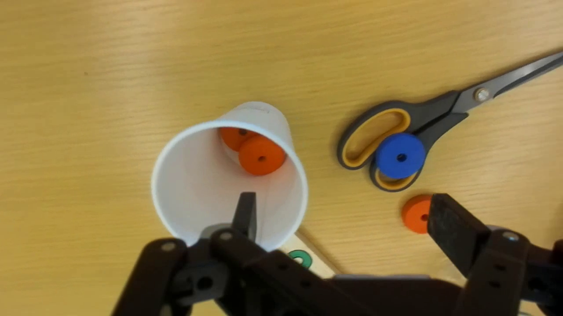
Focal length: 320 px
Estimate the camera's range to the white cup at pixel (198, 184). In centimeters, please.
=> 21.5 centimeters
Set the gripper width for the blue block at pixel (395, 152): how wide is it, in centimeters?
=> 3.8 centimeters
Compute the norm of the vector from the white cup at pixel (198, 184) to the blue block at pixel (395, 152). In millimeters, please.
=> 150 millimeters
